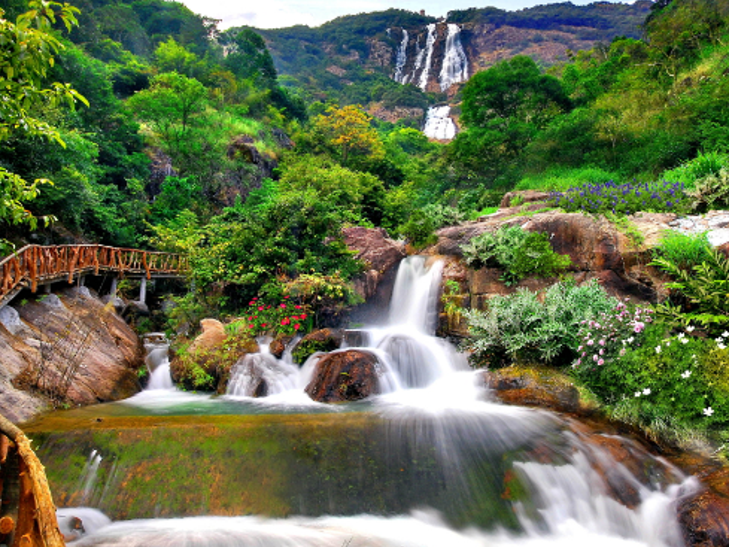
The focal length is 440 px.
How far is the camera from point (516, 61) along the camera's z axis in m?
25.5

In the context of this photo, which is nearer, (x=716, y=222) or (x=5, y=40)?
(x=5, y=40)

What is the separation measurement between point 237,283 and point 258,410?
17.6ft

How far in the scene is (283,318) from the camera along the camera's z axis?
11866 millimetres

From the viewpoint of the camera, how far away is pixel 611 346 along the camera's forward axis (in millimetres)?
8113

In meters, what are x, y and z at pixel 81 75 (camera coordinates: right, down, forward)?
(-13.04, -9.13, 19.95)

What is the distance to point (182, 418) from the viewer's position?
7.45m

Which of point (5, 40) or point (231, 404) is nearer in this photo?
point (5, 40)

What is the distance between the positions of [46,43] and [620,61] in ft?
97.2

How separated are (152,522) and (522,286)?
381 inches

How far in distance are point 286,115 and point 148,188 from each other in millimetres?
22062

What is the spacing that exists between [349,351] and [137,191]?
630 inches

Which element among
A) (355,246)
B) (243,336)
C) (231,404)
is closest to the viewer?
(231,404)

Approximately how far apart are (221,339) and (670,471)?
973 cm

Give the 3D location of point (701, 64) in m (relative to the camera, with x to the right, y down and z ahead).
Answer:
(15.54, -9.65, 20.60)

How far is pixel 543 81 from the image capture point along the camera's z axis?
24.9 m

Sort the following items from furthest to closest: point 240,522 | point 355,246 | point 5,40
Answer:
point 355,246
point 240,522
point 5,40

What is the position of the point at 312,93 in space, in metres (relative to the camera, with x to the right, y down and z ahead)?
(-8.61, -29.68, 72.09)

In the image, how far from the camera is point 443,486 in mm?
6123

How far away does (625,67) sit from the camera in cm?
2489

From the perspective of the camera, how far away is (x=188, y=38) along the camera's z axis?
4514cm

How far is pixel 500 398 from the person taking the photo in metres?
8.66

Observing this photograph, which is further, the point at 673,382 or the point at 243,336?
the point at 243,336
